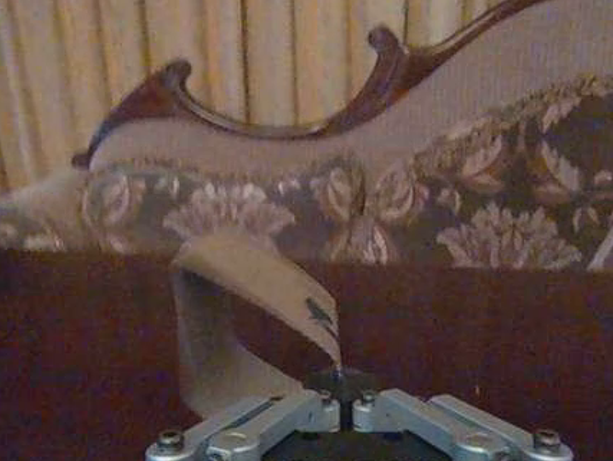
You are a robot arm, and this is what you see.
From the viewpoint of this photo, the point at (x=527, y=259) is 1.21 m away.
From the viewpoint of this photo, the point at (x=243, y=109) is 2.08 m away.
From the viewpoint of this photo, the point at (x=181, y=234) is 1.35 m away.
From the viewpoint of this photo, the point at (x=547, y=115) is 1.21 m away.
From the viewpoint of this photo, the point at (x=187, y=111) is 1.58 m away.
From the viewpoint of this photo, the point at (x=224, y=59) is 2.04 m away.
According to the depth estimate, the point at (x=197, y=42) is 2.03 m from the camera.
